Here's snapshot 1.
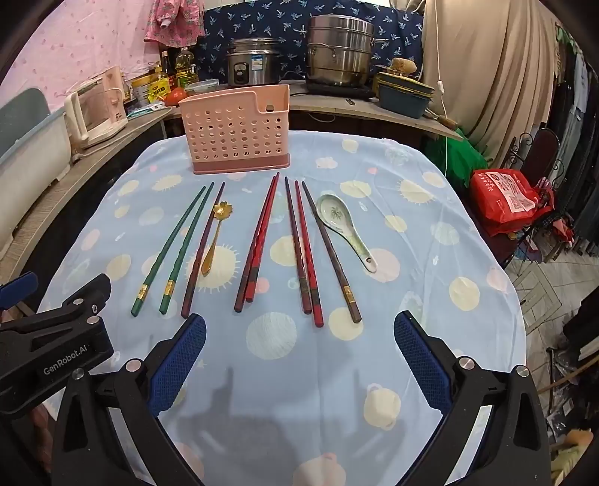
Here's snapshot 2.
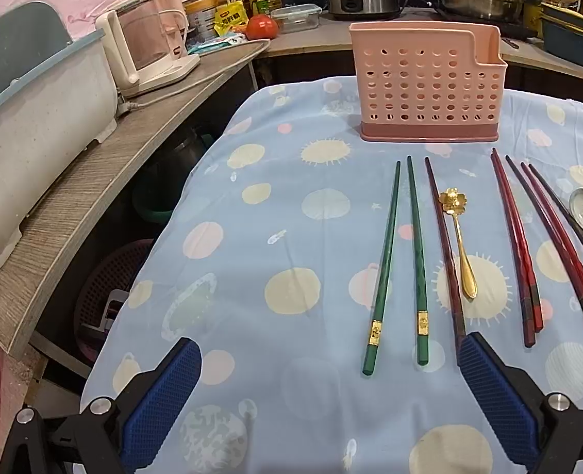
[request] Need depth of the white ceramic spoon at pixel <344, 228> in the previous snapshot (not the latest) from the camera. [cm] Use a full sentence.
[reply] The camera is 29.4 cm from the white ceramic spoon at pixel <344, 228> in the previous snapshot (not the latest).
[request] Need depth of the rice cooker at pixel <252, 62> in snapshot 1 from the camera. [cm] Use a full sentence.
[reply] The camera is 71.6 cm from the rice cooker at pixel <252, 62> in snapshot 1.
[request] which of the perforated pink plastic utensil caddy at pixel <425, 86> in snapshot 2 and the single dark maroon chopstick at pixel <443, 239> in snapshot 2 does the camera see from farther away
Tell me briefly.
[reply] The perforated pink plastic utensil caddy, it's more distant.
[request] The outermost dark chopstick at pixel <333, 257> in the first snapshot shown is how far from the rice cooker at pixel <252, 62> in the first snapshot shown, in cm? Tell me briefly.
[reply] Roughly 95.2 cm in a straight line.
